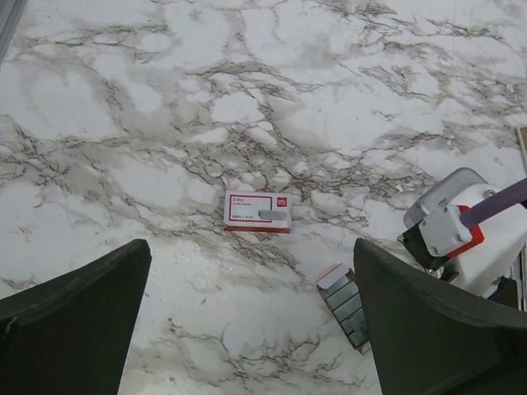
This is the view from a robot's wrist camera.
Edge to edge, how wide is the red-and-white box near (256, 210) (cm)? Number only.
3.9

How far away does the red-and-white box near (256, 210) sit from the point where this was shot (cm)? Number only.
35.9

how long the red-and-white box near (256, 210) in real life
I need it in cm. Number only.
6.7

